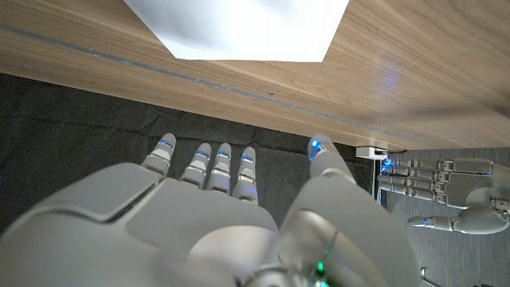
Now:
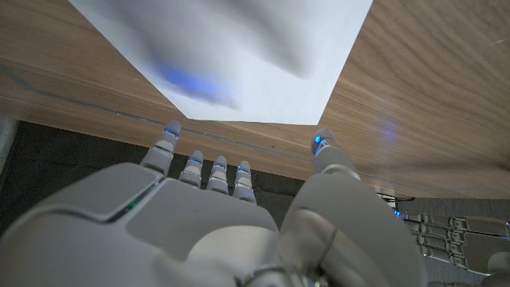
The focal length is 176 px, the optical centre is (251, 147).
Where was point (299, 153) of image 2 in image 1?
[299, 102]
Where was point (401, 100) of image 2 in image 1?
[424, 18]
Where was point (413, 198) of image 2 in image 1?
[405, 151]
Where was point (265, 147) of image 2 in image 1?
[263, 96]
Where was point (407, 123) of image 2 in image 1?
[423, 55]
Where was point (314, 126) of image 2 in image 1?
[318, 63]
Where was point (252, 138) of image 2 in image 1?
[248, 83]
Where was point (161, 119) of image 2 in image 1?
[145, 61]
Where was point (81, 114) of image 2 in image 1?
[52, 57]
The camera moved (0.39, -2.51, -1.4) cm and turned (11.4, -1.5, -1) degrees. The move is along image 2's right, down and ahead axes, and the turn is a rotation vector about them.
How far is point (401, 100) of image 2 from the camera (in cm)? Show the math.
Same point in image 1: (424, 18)
Lens distortion: small, but non-square pixels can throw off triangulation
Depth by eye ≈ 19.0 cm
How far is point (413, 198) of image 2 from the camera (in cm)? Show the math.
Same point in image 1: (405, 151)
Lens distortion: small
Corrected for the turn = (405, 151) rotated by (-11.4, 1.5, 1) degrees = (417, 190)
Parallax in y = 190 - 198 = -8 px, too small to triangulate
Depth by eye ≈ 78.9 cm
